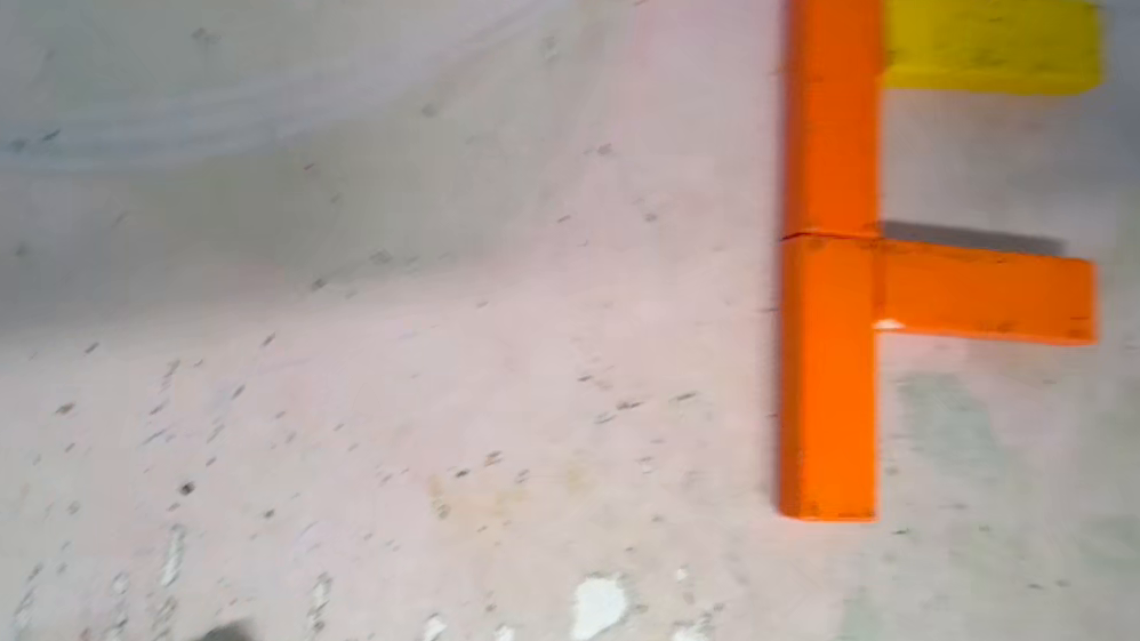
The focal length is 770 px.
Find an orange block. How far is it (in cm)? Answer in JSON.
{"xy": [947, 289], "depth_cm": 26.5}
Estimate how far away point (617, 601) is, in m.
0.25
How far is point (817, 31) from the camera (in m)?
0.26
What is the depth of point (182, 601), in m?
0.23
